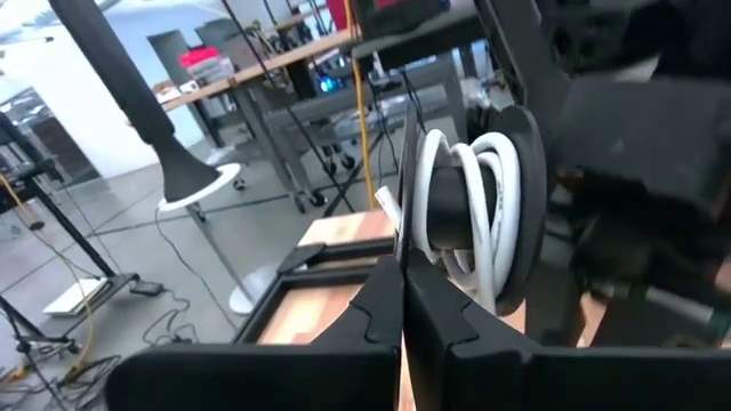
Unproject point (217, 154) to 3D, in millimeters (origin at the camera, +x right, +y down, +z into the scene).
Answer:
(-1334, -482, 3260)

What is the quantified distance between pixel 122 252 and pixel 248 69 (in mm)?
2137

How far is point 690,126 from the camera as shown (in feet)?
0.331

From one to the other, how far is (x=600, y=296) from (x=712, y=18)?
0.110m

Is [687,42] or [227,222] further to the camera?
[227,222]

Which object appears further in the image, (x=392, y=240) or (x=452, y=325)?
(x=392, y=240)

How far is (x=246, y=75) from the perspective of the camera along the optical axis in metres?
2.132

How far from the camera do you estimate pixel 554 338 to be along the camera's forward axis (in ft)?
0.480

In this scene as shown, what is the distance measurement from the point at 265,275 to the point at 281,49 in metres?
1.324

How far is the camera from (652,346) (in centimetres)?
12.5

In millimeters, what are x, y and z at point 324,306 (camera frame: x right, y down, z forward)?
(-55, 124, 471)

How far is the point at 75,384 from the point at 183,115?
246.4 cm

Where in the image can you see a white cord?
[486,217]

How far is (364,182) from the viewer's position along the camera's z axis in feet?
8.867

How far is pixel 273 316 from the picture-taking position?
489 mm

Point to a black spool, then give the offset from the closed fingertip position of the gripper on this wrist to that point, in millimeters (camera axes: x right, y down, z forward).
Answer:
(531, 206), offset (36, -20, -6)

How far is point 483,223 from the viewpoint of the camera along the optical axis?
10.8cm

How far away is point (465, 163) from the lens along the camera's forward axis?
0.373 ft
